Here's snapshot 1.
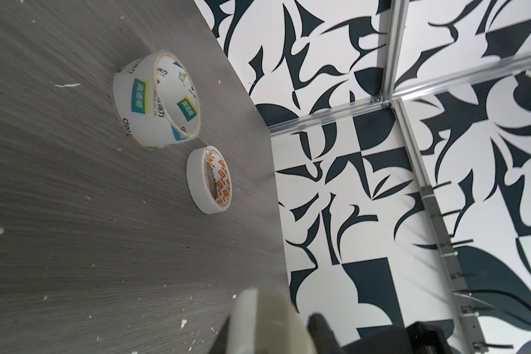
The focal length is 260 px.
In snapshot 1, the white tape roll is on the left.
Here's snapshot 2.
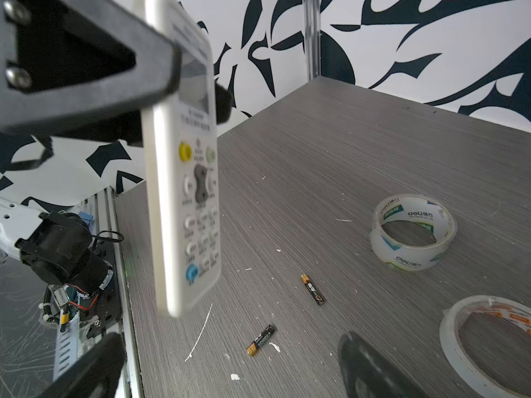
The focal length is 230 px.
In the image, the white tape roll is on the right.
